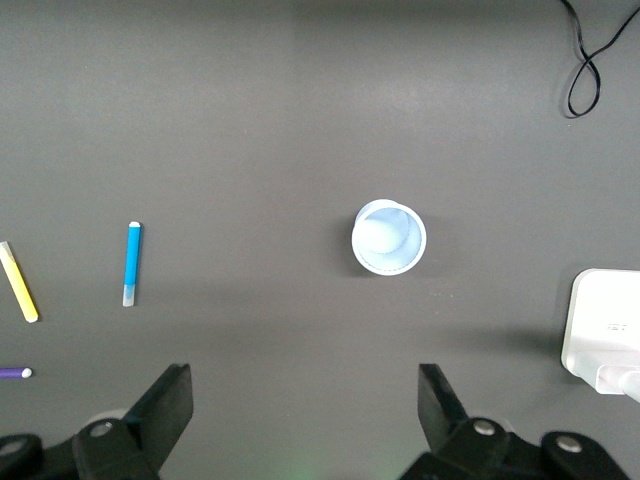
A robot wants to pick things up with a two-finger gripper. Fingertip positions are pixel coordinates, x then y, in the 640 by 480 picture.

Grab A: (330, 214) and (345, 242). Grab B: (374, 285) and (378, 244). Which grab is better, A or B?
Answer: B

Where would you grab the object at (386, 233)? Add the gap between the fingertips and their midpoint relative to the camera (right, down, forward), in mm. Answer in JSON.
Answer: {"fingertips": [[399, 199], [416, 264]], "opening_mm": 89, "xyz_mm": [109, -12, 493]}

